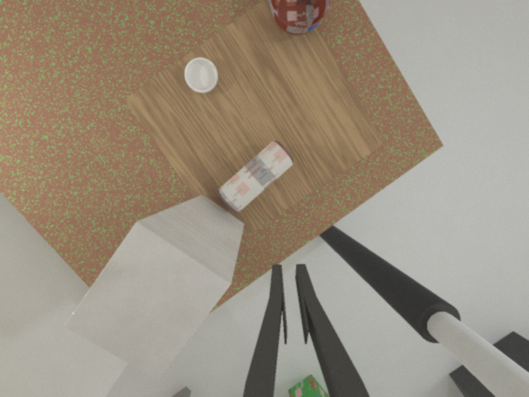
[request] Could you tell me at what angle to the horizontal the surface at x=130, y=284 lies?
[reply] about 0 deg
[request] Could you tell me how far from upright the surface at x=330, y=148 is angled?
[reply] about 90 deg
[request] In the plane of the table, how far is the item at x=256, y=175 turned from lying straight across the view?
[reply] about 41 deg
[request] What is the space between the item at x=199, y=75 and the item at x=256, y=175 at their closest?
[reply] about 5 inches
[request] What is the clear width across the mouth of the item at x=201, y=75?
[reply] about 2 inches
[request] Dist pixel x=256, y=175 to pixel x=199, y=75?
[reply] about 8 inches
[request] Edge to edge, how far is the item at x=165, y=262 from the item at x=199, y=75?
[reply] about 7 inches
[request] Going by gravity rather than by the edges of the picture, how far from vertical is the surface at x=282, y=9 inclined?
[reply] about 89 deg
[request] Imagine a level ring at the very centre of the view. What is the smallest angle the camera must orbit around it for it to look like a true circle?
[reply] about 7 deg
